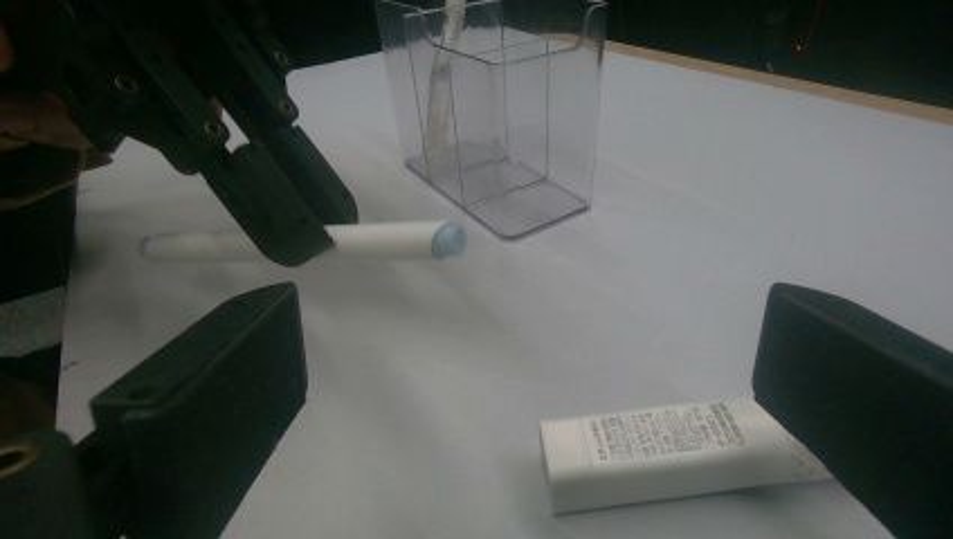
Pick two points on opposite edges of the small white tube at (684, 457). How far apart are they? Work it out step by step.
Real size ≈ 2.4 cm
Endpoints: (678, 404), (689, 495)
Size in the image = √((689 − 678)² + (495 − 404)²) = 92 px
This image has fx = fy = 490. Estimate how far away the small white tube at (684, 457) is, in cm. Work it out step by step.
Depth = focal length × real size ÷ size in the image = 490 × 2.4 ÷ 92 = 12.8 cm
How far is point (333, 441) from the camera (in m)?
0.162
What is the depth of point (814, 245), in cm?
22.9
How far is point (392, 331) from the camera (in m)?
0.202
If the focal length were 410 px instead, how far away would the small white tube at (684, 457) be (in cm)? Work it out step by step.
Depth = focal length × real size ÷ size in the image = 410 × 2.4 ÷ 92 = 10.7 cm
